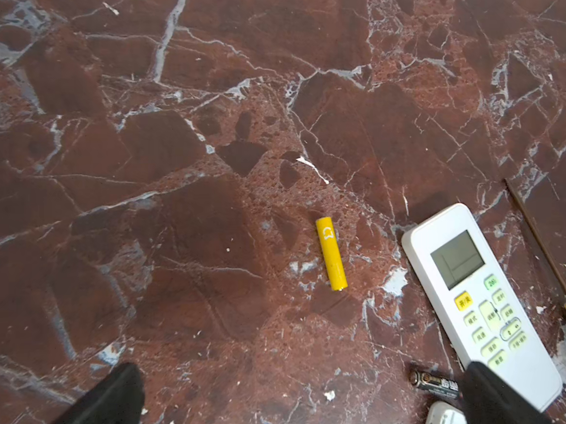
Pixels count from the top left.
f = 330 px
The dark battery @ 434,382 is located 5.8 inches from the end effector's fingertips.
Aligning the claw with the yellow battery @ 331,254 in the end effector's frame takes 0.8 inches to the right and 1.4 inches down.
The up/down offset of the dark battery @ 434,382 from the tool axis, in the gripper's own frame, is 3.9 inches down.
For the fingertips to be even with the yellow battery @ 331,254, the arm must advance 4.2 inches.
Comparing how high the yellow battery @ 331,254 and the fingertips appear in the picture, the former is higher.
